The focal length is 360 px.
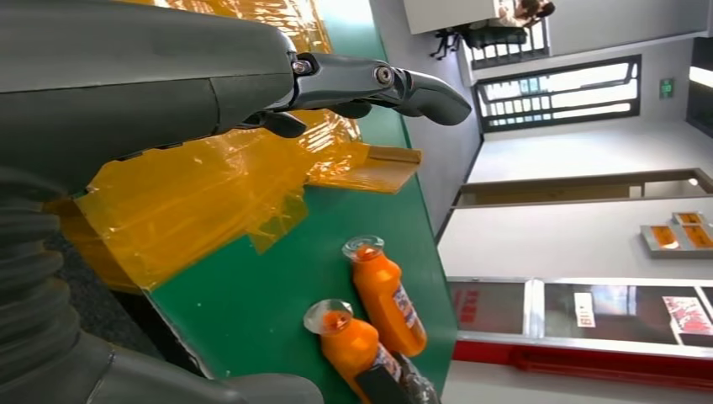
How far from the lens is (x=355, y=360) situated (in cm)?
47.8

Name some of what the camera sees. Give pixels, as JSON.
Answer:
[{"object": "yellow sheet", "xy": [210, 185]}]
